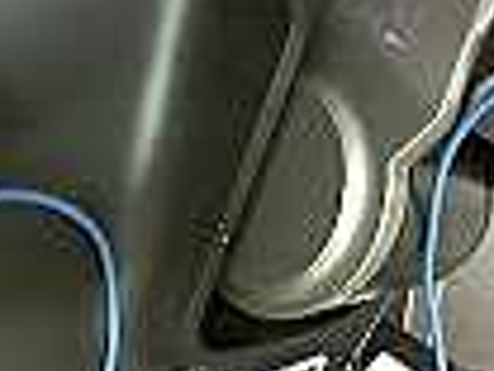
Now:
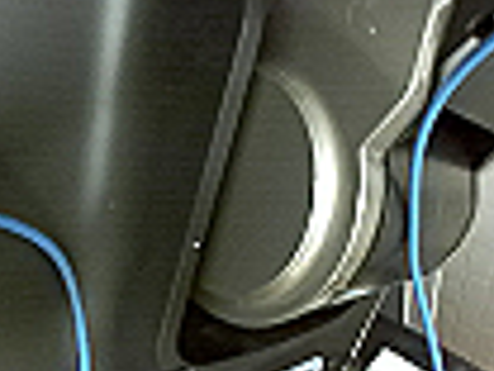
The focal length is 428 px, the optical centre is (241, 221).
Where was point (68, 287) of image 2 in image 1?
[106, 268]
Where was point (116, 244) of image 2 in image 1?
[151, 232]
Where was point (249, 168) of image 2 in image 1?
[281, 171]
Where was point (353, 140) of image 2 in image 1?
[383, 154]
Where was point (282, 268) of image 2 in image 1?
[306, 268]
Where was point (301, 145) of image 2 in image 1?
[333, 152]
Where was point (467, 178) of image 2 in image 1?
[483, 194]
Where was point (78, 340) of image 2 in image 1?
[109, 319]
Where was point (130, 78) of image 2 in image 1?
[178, 79]
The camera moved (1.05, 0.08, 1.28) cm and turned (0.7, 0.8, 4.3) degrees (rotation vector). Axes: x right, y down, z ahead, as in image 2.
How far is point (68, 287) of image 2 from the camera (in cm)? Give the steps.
In image 1: (106, 268)
Lens distortion: small
Without the rotation = (106, 268) rotated by (-0.7, -0.8, -4.3) degrees = (103, 284)
Disparity in x = 103 − 68 = 35 px
Pixels from centre = 103 − 241 = -138 px
Depth = (focal length × move right − pixels from centre × move ahead) / disparity = (428 × 1.05 − (-138) × 1.28) / 35 = (449.4 − (-176.64)) / 35 = 626.04 / 35 = 17.9 cm
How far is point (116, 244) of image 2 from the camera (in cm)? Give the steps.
In image 1: (151, 232)
Lens distortion: small
Without the rotation = (151, 232) rotated by (-0.7, -0.8, -4.3) degrees = (146, 244)
Disparity in x = 146 − 116 = 30 px
Pixels from centre = 146 − 241 = -95 px
Depth = (focal length × move right − pixels from centre × move ahead) / disparity = (428 × 1.05 − (-95) × 1.28) / 30 = (449.4 − (-121.6)) / 30 = 571 / 30 = 19.0 cm
